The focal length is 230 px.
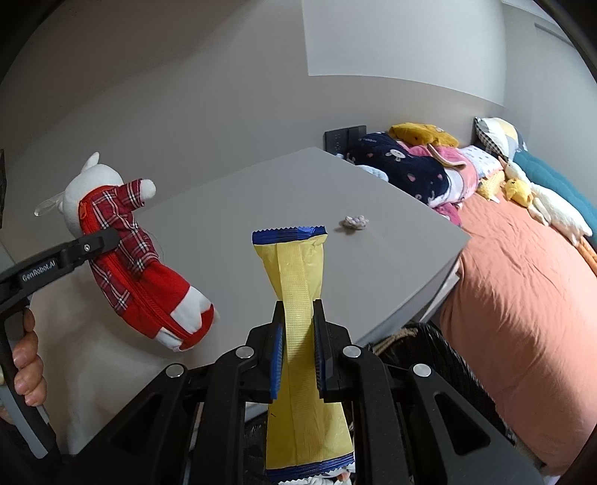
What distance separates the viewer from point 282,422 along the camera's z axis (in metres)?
0.09

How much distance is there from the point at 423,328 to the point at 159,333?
1.073 feet

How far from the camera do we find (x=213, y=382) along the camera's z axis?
2.39 inches

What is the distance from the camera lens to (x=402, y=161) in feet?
1.73

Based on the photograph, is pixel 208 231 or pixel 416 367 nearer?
pixel 416 367

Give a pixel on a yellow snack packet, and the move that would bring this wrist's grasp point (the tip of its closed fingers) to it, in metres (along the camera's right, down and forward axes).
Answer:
(299, 283), offset (-0.001, -0.020, -0.011)

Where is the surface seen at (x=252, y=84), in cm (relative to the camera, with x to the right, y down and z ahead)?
(-10.9, -39.6, 43.0)

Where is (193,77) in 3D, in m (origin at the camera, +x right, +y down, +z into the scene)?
(-0.228, -0.377, 0.348)

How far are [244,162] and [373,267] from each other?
1.426ft

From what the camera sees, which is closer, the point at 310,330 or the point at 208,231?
the point at 310,330

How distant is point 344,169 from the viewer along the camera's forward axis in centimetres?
51.1

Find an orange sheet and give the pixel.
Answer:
(523, 291)

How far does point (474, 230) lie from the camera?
2.350 ft

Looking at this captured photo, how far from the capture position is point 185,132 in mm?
424

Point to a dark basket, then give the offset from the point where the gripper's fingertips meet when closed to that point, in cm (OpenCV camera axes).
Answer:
[430,347], offset (19.0, 10.3, 14.5)

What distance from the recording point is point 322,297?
0.28 m

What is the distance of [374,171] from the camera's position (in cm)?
54.3

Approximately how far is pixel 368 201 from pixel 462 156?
73.0cm

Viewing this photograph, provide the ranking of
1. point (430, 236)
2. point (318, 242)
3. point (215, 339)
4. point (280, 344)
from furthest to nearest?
point (430, 236)
point (215, 339)
point (318, 242)
point (280, 344)

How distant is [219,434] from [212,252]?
0.33 metres
